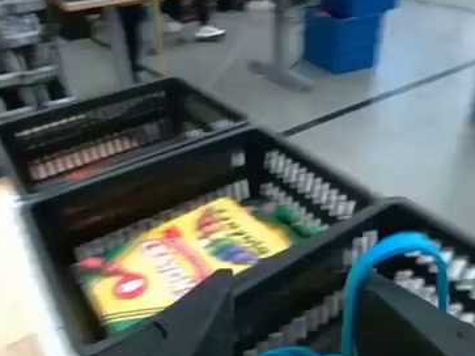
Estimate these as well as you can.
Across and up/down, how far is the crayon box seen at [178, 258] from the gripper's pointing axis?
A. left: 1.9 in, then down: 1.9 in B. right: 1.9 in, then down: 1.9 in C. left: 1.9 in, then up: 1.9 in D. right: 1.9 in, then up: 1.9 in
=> A.
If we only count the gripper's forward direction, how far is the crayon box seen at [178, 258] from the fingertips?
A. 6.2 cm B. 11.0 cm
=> B.
